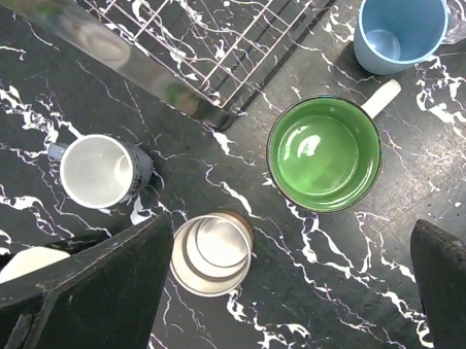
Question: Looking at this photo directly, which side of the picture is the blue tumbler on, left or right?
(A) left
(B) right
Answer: B

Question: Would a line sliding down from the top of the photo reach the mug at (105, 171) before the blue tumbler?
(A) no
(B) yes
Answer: A

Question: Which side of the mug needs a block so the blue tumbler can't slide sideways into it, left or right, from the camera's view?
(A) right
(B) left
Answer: A

